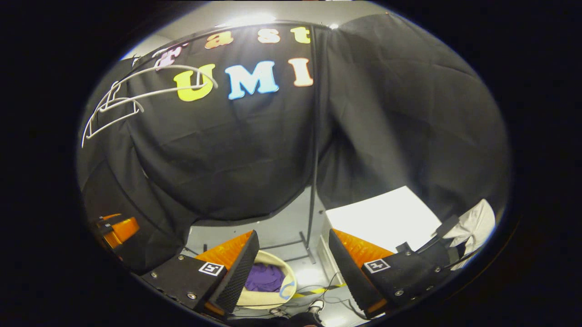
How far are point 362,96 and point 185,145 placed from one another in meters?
1.398

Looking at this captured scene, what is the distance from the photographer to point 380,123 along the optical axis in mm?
792

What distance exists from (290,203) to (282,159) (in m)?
0.577

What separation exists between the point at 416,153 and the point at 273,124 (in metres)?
1.036

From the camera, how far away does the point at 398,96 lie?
22.66 inches

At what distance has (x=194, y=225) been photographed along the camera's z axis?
1269mm

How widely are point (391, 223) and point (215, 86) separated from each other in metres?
1.443

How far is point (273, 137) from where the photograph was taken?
3.808ft

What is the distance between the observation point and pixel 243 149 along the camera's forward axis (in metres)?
1.107

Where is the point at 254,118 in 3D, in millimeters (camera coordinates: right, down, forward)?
(-284, -423, 1052)

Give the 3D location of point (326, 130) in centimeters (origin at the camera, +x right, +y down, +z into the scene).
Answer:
(31.7, -37.9, 126.1)

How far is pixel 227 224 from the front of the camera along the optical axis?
1.316 meters

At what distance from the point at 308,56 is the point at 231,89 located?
781mm

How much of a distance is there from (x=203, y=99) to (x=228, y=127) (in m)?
0.345

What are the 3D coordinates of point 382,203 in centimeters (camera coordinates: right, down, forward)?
(41.4, 18.7, 55.7)

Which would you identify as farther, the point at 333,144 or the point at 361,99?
the point at 333,144

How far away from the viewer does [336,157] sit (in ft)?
4.352

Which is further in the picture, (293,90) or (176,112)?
(293,90)

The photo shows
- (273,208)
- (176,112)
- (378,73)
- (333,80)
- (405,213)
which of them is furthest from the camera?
(273,208)

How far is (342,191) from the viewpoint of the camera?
1.263 metres

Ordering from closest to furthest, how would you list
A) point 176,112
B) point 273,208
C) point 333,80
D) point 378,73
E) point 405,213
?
point 405,213 → point 378,73 → point 176,112 → point 333,80 → point 273,208

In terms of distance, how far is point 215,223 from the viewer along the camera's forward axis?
4.331 ft

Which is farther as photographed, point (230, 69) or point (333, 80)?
point (333, 80)
